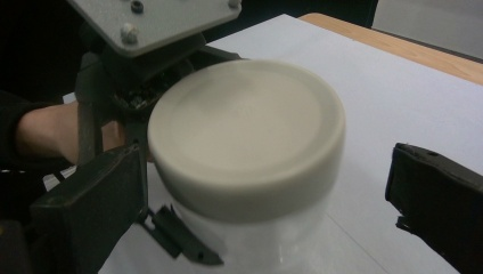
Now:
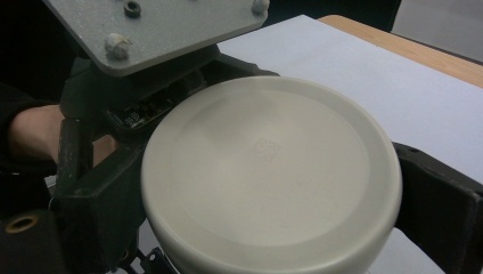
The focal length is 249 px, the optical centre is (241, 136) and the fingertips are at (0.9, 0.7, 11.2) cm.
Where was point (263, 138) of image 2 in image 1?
[243, 105]
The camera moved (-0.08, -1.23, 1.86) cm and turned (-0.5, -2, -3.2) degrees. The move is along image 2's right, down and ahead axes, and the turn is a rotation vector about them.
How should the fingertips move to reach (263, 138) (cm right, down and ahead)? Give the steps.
Same point in image 1: (243, 105)
Lens distortion: small
Corrected for the turn = (243, 105) rotated by (0.5, 2, 3.2) degrees = (253, 103)
Disparity in y = 103 − 138 = -35 px
Pixels from centre = 103 − 136 = -33 px
Depth = (focal length × move down − pixels from centre × move ahead) ÷ disparity = (249 × (-1.23) − (-33) × 1.86) ÷ (-35) = (-306.27 − (-61.38)) ÷ (-35) = -244.89 ÷ (-35) = 7.0 cm
Right of the camera = (x − centre x) × depth ÷ focal length = (263 − 241) × 7.0 ÷ 249 = 0.6 cm
Down from the camera = (y − centre y) × depth ÷ focal length = (138 − 136) × 7.0 ÷ 249 = 0.1 cm
Offset = (right, down, depth) − fingertips = (0.6, 0.1, 7.0) − (0.9, 0.7, 11.2) = (-0.3, -0.6, -4.2) cm
Between the fingers? no
